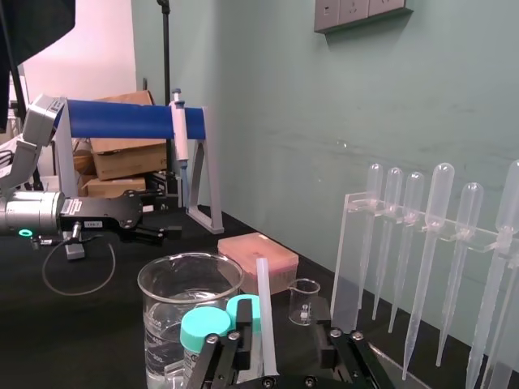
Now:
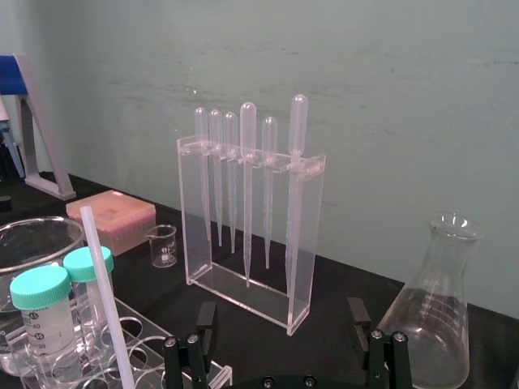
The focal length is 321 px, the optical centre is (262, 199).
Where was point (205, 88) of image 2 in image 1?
[357, 143]
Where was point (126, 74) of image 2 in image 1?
[282, 125]
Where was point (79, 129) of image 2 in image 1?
[231, 171]
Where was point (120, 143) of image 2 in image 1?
[264, 187]
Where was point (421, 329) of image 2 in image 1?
out of view
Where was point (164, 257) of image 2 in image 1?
[303, 314]
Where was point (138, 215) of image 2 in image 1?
[281, 263]
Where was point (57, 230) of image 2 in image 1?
[219, 268]
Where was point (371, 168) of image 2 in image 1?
out of view
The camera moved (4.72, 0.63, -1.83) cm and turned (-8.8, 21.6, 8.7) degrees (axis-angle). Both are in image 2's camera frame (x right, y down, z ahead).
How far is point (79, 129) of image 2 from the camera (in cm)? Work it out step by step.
Same point in image 1: (231, 171)
Lens distortion: small
Corrected for the turn = (231, 171) rotated by (8.8, -21.6, -8.7) degrees = (86, 129)
Disparity in x = 86 - 79 = 7 px, too small to triangulate
Depth by eye ≈ 119.9 cm
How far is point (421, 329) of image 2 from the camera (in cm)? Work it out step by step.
Same point in image 1: out of view, so can't triangulate
Depth by eye ≈ 27.2 cm
